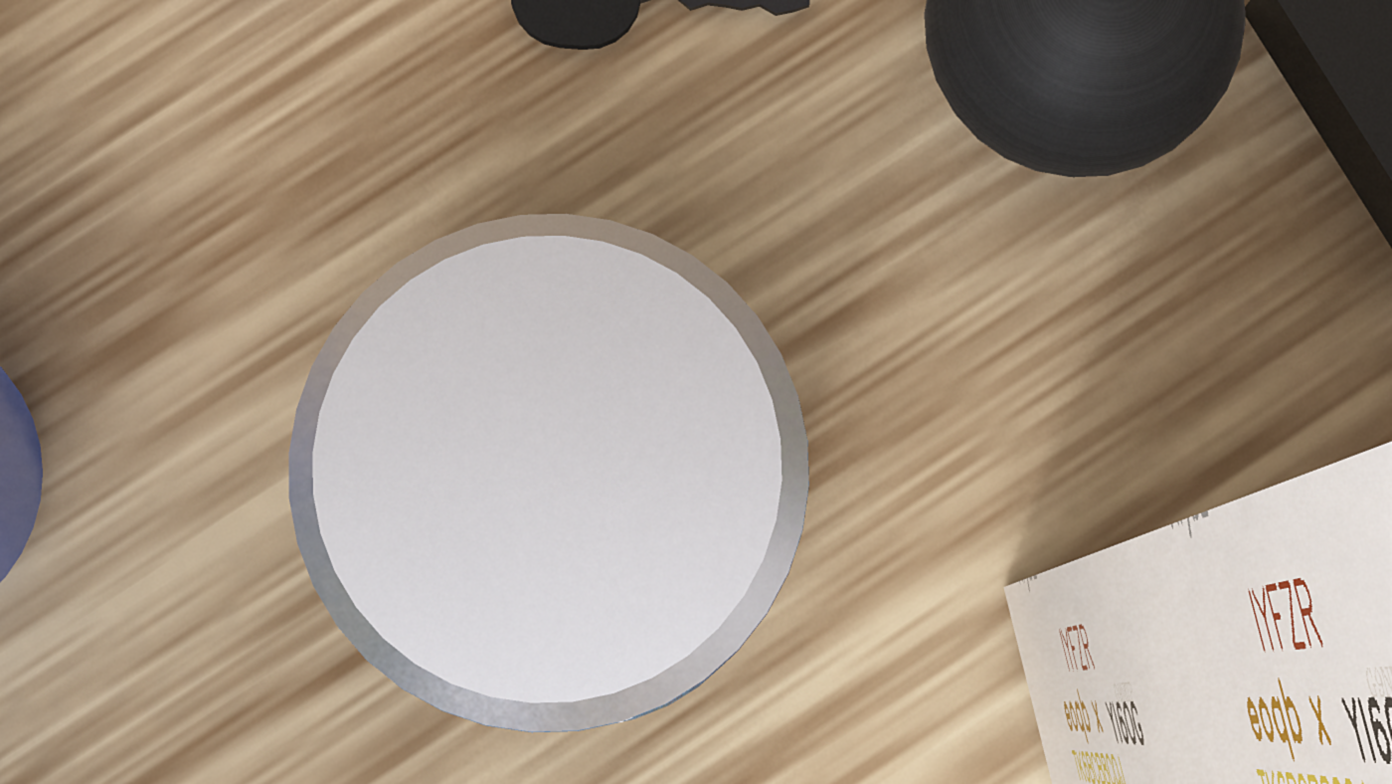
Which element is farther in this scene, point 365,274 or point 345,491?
point 365,274

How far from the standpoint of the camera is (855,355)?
44.9 centimetres

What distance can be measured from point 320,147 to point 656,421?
0.14 meters

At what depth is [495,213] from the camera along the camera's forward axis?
1.484ft

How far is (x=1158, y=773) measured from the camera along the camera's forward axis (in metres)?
0.34

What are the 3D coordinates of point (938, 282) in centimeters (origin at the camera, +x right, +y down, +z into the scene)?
(4.6, -2.1, 45.1)

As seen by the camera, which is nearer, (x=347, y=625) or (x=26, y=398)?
(x=347, y=625)

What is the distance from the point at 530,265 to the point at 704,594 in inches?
2.08

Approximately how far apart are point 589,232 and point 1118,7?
0.369 ft

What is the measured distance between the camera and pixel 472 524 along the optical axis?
0.34 metres

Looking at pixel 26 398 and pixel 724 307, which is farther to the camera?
pixel 26 398

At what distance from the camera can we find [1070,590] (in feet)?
1.23

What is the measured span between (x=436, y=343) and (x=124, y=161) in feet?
0.46

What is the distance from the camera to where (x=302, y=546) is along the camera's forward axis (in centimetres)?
33.7

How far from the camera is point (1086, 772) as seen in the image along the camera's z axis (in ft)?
1.30

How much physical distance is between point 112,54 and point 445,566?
16.9cm

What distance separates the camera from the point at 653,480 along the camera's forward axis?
336 mm

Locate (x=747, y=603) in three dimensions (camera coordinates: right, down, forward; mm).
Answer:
(7, 30, 334)

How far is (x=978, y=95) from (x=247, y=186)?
14.0cm

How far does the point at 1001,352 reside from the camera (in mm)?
450

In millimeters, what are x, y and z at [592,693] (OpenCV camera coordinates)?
(-14, 42, 332)
